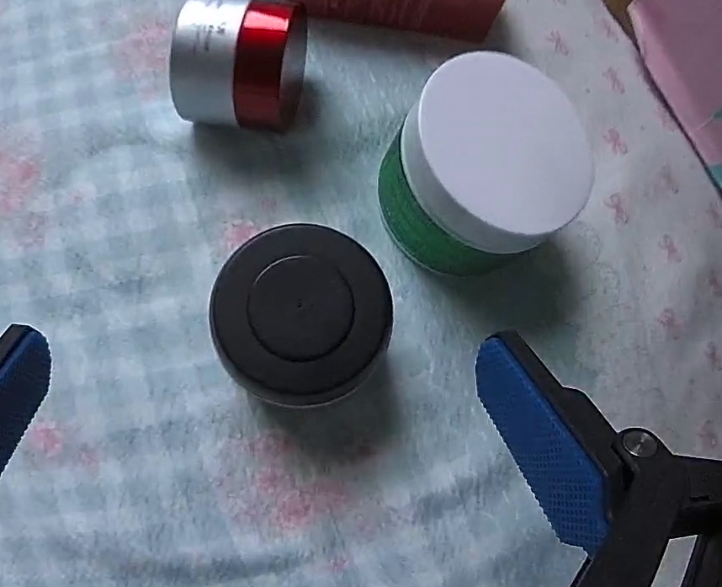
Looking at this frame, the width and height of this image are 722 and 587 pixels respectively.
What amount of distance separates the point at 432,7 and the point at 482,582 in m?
0.242

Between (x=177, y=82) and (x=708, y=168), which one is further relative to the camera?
(x=708, y=168)

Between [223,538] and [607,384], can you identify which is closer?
[223,538]

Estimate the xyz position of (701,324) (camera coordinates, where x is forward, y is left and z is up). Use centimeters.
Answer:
(21.8, -17.0, -2.5)

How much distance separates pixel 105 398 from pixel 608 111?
26.3 cm

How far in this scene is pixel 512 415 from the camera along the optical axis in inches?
4.18

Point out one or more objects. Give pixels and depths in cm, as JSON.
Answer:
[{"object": "silver-and-red metallic jar", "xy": [239, 61], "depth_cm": 15.8}]

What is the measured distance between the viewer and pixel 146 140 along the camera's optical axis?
0.612 feet

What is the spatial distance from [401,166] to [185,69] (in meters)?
0.083

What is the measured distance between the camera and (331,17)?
8.51 inches

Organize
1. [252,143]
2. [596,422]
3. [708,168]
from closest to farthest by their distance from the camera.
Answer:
[596,422], [252,143], [708,168]

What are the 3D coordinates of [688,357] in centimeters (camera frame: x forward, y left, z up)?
(21.2, -15.8, -3.9)

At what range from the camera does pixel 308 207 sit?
195 millimetres

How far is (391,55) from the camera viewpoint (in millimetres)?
219

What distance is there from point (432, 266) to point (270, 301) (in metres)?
0.078

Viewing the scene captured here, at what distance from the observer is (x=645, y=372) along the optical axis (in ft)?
0.677

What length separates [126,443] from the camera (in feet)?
0.528

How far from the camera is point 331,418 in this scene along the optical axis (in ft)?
0.587
